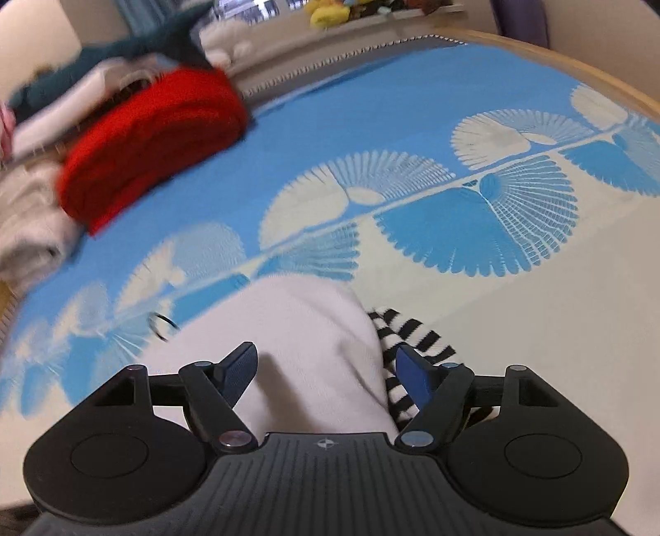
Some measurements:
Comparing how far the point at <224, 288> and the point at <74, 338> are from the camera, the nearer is the point at <224, 288>.
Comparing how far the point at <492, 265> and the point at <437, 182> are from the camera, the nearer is the point at <492, 265>.
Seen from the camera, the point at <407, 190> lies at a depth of 37.9 cm.
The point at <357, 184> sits 42.1 cm from the camera.
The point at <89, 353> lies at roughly 39.9 cm from the camera.
